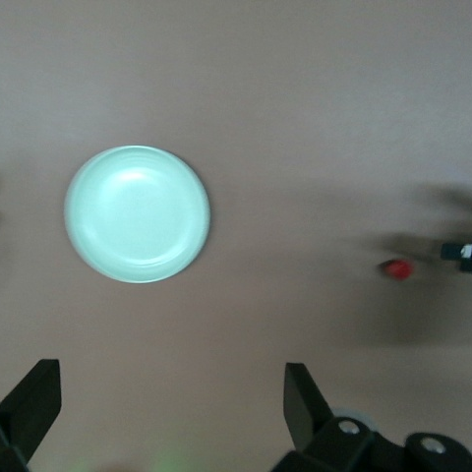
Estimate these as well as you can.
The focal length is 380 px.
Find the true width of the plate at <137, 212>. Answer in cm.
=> 21.3 cm or so.
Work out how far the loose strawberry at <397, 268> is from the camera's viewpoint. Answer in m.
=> Around 0.574 m.
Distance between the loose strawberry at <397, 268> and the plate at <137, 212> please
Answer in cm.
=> Just about 40.0 cm.
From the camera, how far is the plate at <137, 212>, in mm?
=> It's about 559 mm away.
